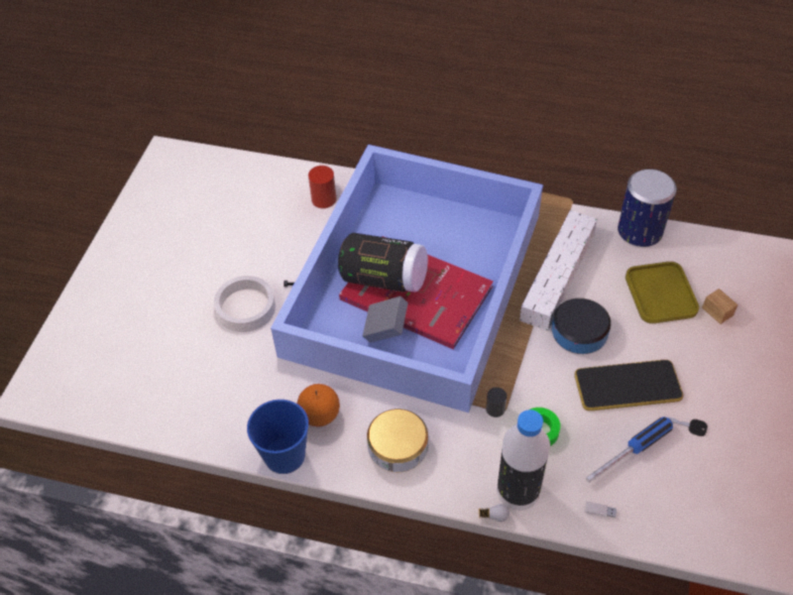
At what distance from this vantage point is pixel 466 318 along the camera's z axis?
1.444 metres

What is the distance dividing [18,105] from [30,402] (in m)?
2.027

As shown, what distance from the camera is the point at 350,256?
144.9cm

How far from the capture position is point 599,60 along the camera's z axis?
10.478ft

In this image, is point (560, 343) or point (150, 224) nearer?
point (560, 343)

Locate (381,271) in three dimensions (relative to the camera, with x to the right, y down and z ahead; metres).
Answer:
(-0.023, -0.040, 1.434)

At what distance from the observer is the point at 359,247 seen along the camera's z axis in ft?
4.752

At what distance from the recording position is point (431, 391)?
135.2cm

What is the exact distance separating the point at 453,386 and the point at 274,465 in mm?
268

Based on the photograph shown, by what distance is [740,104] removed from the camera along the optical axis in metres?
3.045

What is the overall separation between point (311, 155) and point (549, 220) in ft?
4.896

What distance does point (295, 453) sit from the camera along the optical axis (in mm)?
1264

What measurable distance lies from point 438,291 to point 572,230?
24.0cm

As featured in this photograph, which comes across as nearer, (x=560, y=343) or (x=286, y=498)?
(x=560, y=343)

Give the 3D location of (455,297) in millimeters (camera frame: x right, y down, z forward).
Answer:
(91, 1, 1469)

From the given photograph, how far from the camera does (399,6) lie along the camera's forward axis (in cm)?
340.4

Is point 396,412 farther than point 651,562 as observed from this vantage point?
Yes
